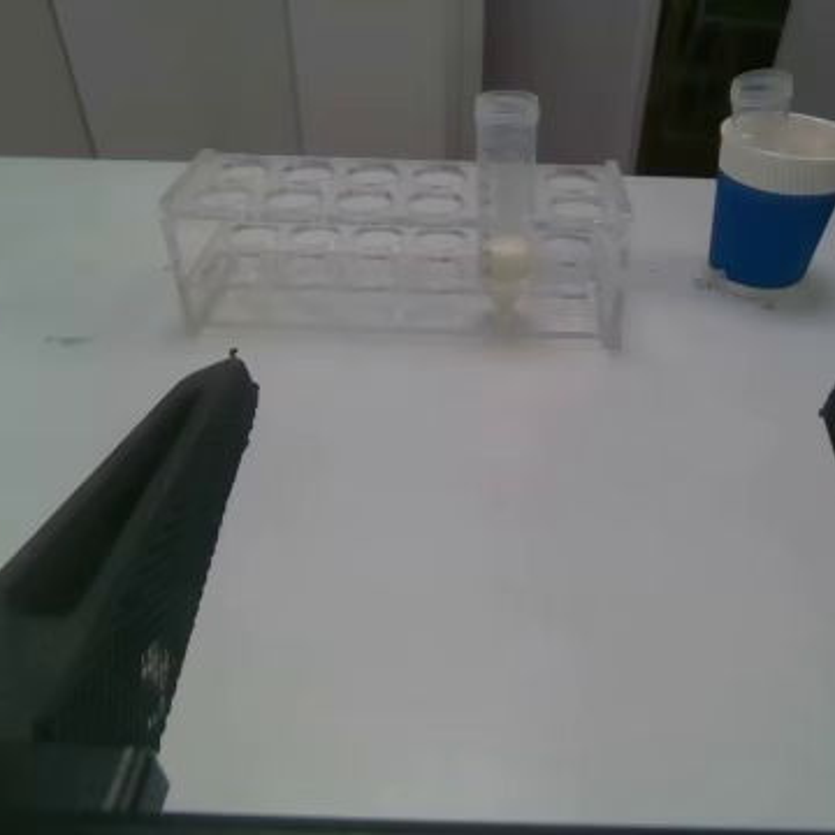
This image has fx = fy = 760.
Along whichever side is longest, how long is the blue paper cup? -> My estimate is 10.1 cm.
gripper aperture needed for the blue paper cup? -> Around 6.1 cm across.
